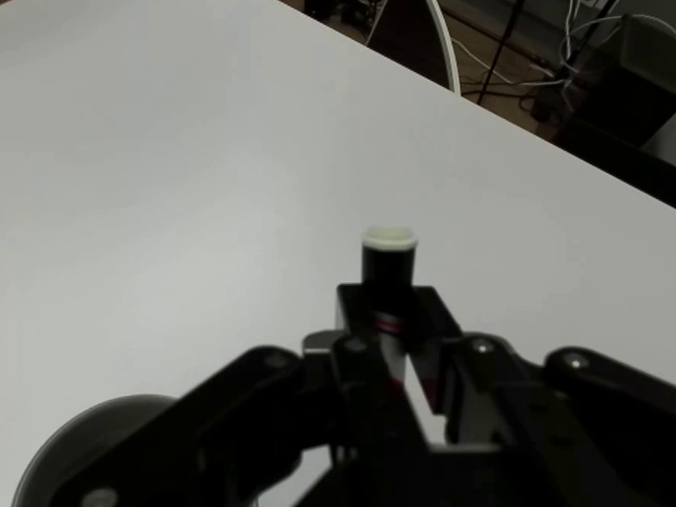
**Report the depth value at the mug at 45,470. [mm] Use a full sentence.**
The mug at 45,470 lies at roughly 196 mm from the camera.

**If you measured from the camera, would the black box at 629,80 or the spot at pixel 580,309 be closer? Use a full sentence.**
In this photo, of the black box at 629,80 and the spot at pixel 580,309, the one closer to the camera is the spot at pixel 580,309.

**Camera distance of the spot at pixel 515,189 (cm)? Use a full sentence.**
The camera sees the spot at pixel 515,189 at a depth of 61.2 cm.

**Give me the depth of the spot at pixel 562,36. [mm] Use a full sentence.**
The z-distance from the camera to the spot at pixel 562,36 is 2506 mm.

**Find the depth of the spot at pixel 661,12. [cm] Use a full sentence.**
Along the camera's viewing axis, the spot at pixel 661,12 is 236.7 cm out.

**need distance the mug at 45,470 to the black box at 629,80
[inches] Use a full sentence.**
The estimated distance from the black box at 629,80 to the mug at 45,470 is 69.5 in.

